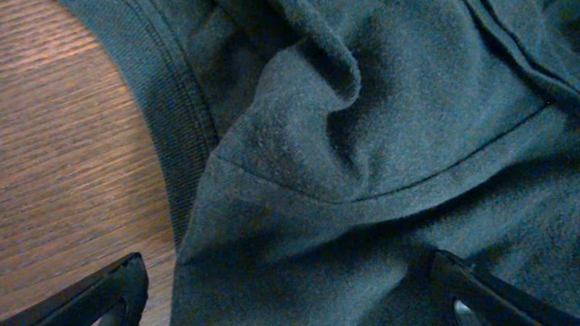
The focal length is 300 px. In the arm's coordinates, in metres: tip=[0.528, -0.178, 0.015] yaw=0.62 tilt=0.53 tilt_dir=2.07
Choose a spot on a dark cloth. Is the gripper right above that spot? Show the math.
Dark cloth: at (363, 121)
Going straight down, the gripper lands at: (285, 256)
Error right in the picture ≈ 0.027 m
Error up in the picture ≈ 0.050 m
Picture right, in the arm's axes = (cos(yaw), sin(yaw)) = (cos(0.62), sin(0.62)) = (0.814, 0.581)
Picture up, in the arm's axes = (-sin(yaw), cos(yaw)) = (-0.581, 0.814)
Move = error right * picture right + error up * picture up = 0.027 * (0.814, 0.581) + 0.050 * (-0.581, 0.814) = (-0.007, 0.056) m
Target = tip + move = (0.528, -0.178) + (-0.007, 0.056) = (0.521, -0.122) m
Length of the move = sqrt((-0.007)^2 + 0.056^2) = 0.056 m
Lined up (within 0.02 m)? 0.056 >= 0.02, so no
